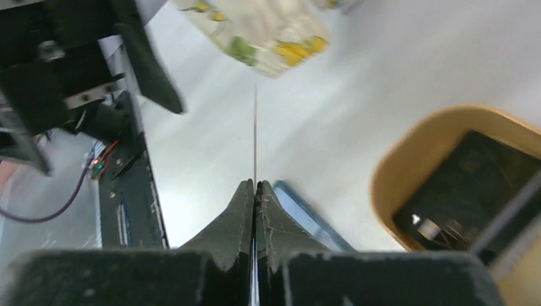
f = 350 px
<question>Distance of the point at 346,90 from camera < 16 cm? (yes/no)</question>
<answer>No.</answer>
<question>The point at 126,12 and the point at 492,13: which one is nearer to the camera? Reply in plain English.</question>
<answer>Between the point at 126,12 and the point at 492,13, the one that comes first in depth is the point at 126,12.</answer>
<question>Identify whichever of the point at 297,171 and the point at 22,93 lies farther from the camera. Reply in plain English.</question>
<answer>Out of the point at 297,171 and the point at 22,93, the one further from the camera is the point at 297,171.</answer>
